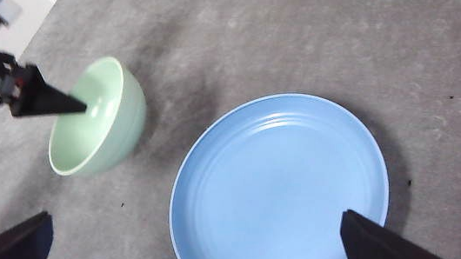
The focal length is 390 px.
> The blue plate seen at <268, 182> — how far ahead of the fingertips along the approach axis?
21.8 cm
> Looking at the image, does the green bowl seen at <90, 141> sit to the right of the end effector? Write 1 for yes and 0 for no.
0
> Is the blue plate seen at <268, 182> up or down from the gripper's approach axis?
down
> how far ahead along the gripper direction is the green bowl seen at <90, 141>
33.9 cm
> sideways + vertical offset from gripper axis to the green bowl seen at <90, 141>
left: 13.1 cm / down: 11.5 cm
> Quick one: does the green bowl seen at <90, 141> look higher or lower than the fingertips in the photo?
higher
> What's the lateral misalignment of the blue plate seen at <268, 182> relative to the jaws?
right: 6.6 cm
